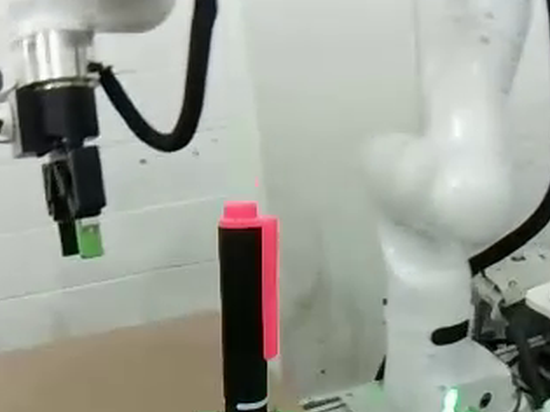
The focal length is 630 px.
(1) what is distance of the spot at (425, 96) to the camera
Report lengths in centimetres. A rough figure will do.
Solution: 72
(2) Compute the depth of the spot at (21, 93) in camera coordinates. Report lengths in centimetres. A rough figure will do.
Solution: 56
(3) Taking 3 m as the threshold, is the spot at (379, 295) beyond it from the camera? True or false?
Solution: false
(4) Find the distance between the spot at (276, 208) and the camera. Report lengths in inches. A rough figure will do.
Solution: 71
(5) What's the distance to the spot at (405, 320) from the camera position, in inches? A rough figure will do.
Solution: 30
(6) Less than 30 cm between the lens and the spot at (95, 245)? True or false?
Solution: false
